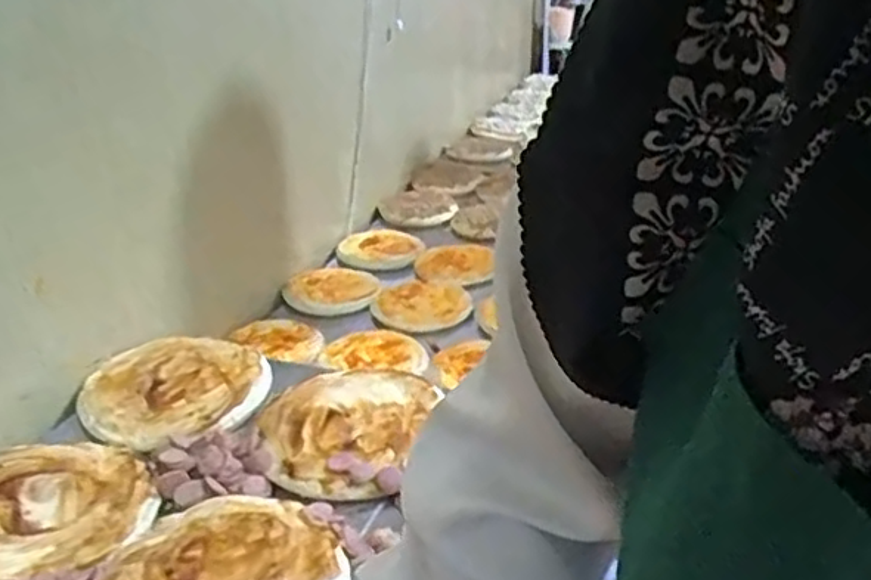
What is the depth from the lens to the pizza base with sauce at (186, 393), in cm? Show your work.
Opposite edges: (78, 416), (268, 361)
True size across the line of sight ≈ 21.8 cm
Apparent size = sqrt((268 - 78)^2 + (416 - 361)^2) = 198 px
Focal length ≈ 830 px
Distance = focal length * true size / apparent size = 830 * 21.8 / 198 = 91.4 cm
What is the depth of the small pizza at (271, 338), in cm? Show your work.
Opposite edges: (232, 332), (324, 345)
True size across the line of sight ≈ 13.1 cm
Apparent size = sqrt((324 - 232)^2 + (345 - 332)^2) = 93 px
Distance = focal length * true size / apparent size = 830 * 13.1 / 93 = 116.9 cm
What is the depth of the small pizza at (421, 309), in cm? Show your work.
Opposite edges: (373, 302), (472, 313)
True size across the line of sight ≈ 15.3 cm
Apparent size = sqrt((472 - 373)^2 + (313 - 302)^2) = 100 px
Distance = focal length * true size / apparent size = 830 * 15.3 / 100 = 127.0 cm
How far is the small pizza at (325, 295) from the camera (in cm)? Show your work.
Opposite edges: (281, 290), (381, 289)
True size across the line of sight ≈ 15.6 cm
Apparent size = sqrt((381 - 281)^2 + (290 - 289)^2) = 100 px
Distance = focal length * true size / apparent size = 830 * 15.6 / 100 = 129.5 cm
